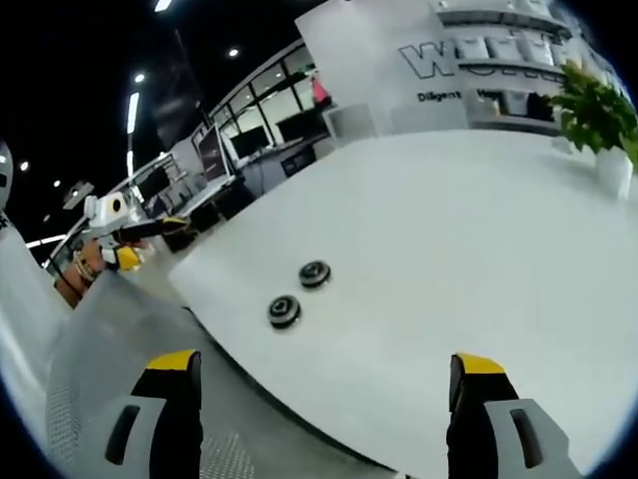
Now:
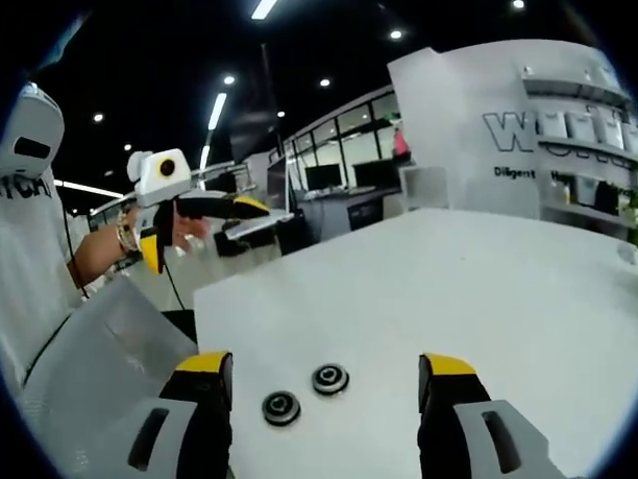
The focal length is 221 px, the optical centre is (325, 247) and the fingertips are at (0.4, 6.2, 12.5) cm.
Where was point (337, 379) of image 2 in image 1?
[320, 271]
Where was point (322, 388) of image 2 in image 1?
[309, 281]
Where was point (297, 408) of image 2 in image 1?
[297, 306]
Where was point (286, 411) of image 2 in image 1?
[288, 310]
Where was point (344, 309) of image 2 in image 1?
[309, 227]
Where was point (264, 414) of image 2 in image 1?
[269, 319]
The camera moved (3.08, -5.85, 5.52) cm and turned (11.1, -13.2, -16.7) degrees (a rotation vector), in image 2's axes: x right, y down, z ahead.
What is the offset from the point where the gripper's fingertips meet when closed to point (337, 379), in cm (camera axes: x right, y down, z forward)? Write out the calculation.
Same point in image 1: (320, 271)
Lens distortion: too large to triangulate
Estimated depth ≈ 21.7 cm
Right of the camera ≈ 1.3 cm
Down from the camera ≈ 14.8 cm
Offset = (right, down, depth) − fingertips = (1.3, 14.8, 21.7) − (0.4, 6.2, 12.5) = (0.9, 8.6, 9.2) cm
If I closed now, would that point be between the fingertips? no
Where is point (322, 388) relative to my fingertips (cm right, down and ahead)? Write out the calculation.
Same point in image 1: (309, 281)
Lens distortion: too large to triangulate
Estimated depth ≈ 20.9 cm
Right of the camera ≈ -0.4 cm
Down from the camera ≈ 15.6 cm
Offset = (right, down, depth) − fingertips = (-0.4, 15.6, 20.9) − (0.4, 6.2, 12.5) = (-0.8, 9.4, 8.4) cm
If I closed now, would that point be between the fingertips? no
